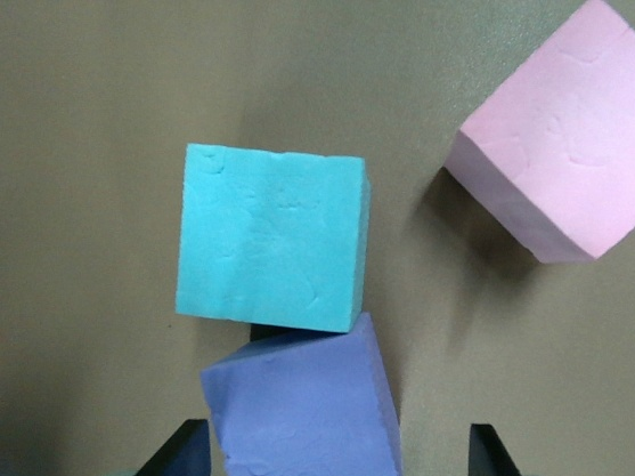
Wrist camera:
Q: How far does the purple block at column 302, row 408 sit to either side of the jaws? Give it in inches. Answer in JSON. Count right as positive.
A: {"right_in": -0.5}
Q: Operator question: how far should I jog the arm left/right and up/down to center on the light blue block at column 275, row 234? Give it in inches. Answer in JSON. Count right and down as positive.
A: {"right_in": -0.8, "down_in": -3.1}
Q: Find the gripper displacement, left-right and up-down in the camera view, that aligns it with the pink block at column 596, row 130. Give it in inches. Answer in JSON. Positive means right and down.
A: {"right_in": 3.3, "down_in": -4.4}
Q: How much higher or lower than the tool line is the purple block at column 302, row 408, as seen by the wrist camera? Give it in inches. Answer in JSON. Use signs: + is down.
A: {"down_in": -0.7}
